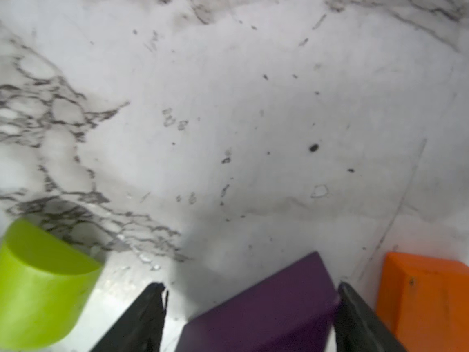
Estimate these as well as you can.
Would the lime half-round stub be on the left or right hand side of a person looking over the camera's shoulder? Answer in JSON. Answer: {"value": "left"}
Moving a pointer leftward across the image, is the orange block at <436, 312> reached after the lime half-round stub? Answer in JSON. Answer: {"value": "no"}
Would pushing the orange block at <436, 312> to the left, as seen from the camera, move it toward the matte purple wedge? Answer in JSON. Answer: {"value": "yes"}
